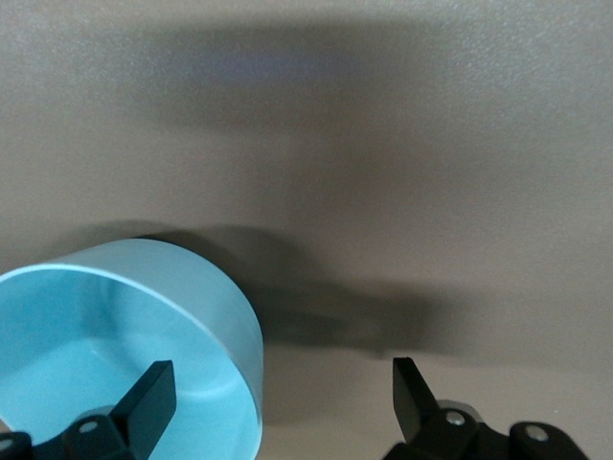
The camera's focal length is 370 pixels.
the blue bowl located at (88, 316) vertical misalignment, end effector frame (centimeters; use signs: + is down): -1.5
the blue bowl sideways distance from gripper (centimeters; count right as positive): -9.8
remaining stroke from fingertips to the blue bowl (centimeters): 2.2
